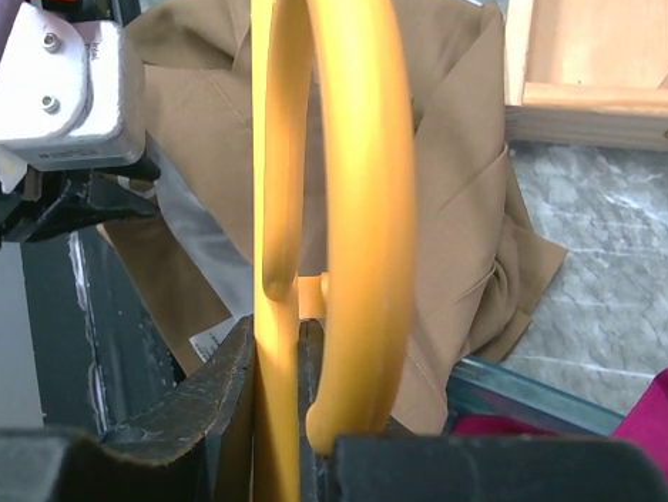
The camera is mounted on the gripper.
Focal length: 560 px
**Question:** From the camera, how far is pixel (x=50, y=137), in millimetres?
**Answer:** About 169 mm.

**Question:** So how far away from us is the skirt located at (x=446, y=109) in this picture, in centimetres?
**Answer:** About 35.3 cm.

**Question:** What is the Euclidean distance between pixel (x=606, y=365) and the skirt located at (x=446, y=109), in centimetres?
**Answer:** About 18.8 cm.

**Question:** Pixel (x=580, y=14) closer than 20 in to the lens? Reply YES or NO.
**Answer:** YES.

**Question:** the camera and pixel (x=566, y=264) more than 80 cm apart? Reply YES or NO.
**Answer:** NO.

